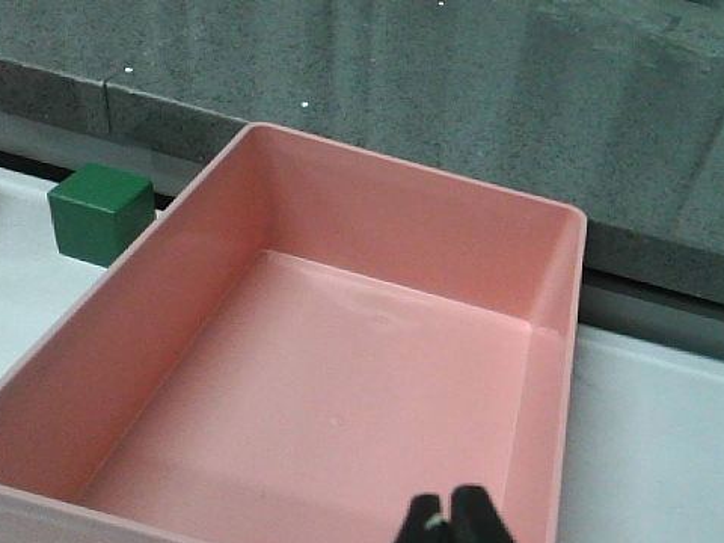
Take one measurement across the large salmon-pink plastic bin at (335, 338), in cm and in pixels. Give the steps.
Real size ≈ 23.8 cm
Edge pixels: (47, 335), (559, 474)
Apparent size = √((559 − 47)² + (474 − 335)²) = 531 px
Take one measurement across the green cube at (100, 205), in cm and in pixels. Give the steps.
Real size ≈ 6.7 cm
Edge pixels: (84, 260), (112, 168)
Apparent size = √((112 − 84)² + (260 − 168)²) = 96 px
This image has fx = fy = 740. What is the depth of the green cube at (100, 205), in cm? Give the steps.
Distance from the camera = focal length × real size / apparent size = 740 × 6.7 / 96 = 51.6 cm
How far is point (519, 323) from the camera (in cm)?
56.2
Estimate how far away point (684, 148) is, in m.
0.640
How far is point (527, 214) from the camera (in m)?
0.508
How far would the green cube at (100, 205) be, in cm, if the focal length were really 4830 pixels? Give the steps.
Distance from the camera = focal length × real size / apparent size = 4830 × 6.7 / 96 = 337.1 cm
